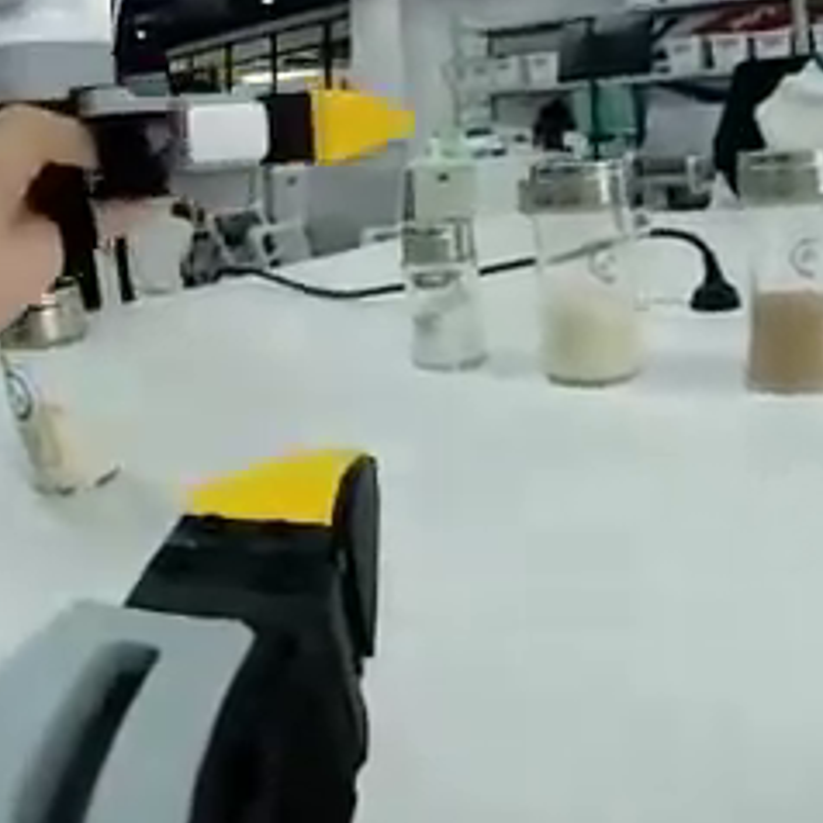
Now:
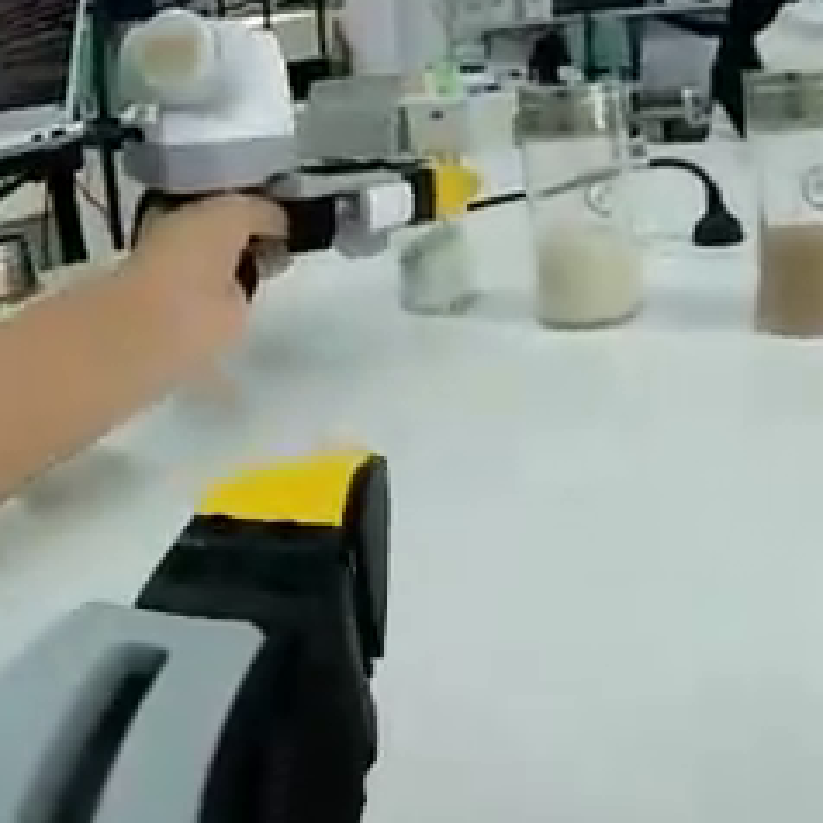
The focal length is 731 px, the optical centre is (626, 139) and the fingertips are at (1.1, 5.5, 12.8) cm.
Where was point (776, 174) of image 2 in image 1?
[767, 245]
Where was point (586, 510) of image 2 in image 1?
[590, 542]
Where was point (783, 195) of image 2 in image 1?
[773, 264]
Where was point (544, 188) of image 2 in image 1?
[552, 255]
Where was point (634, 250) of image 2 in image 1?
[636, 315]
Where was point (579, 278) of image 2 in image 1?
[583, 338]
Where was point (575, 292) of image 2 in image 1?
[580, 351]
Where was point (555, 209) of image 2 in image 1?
[561, 274]
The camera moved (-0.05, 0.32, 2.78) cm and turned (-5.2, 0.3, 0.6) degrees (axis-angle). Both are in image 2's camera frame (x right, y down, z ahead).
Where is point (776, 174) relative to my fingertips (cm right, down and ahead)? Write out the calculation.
Same point in image 1: (767, 245)
Lens distortion: small
Corrected for the turn = (767, 245) rotated by (5.2, -0.3, -0.6) degrees = (763, 176)
Shift in x = 763 − 776 = -13 px
Pixels from centre = 763 − 626 = 137 px
Depth = (focal length × move right − pixels from centre × move ahead) ÷ shift = (731 × (-0.05) − 137 × 2.78) ÷ (-13) = (-36.55 − 380.86) ÷ (-13) = -417.41 ÷ (-13) = 32.1 cm
Right of the camera = (x − centre x) × depth ÷ focal length = (776 − 626) × 32.1 ÷ 731 = 6.6 cm
Down from the camera = (y − centre y) × depth ÷ focal length = (174 − 139) × 32.1 ÷ 731 = 1.5 cm
Offset = (right, down, depth) − fingertips = (6.6, 1.5, 32.1) − (1.1, 5.5, 12.8) = (5.5, -4.0, 19.3) cm
Would closing now pinch that exact spot? no
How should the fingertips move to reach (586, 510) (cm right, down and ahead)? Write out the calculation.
Same point in image 1: (590, 542)
Lens distortion: too large to triangulate
Estimated depth ≈ 20.3 cm
Right of the camera ≈ -1.2 cm
Down from the camera ≈ 11.4 cm
Offset = (right, down, depth) − fingertips = (-1.2, 11.4, 20.3) − (1.1, 5.5, 12.8) = (-2.3, 5.9, 7.5) cm
Would closing now pinch that exact spot? no
